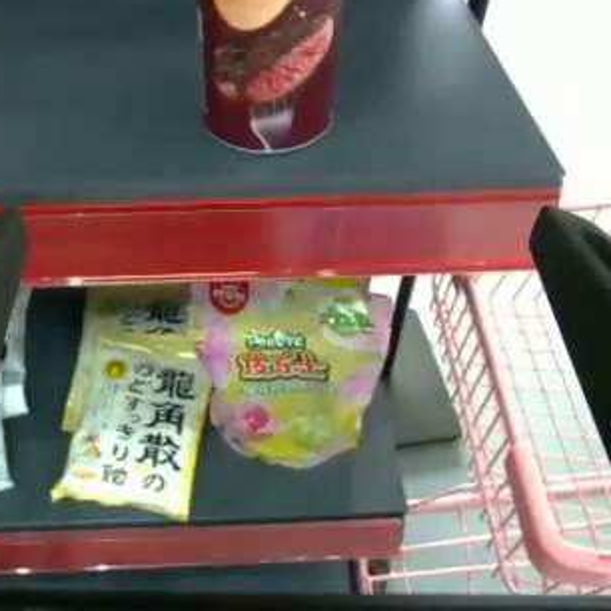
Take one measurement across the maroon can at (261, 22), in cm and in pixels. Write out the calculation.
Real span ≈ 5.9 cm
Edges: (200, 22), (340, 22)
Span in the image = 340 − 200 = 140 px
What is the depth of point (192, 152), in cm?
31.8
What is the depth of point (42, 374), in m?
0.72
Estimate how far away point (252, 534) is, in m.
0.62
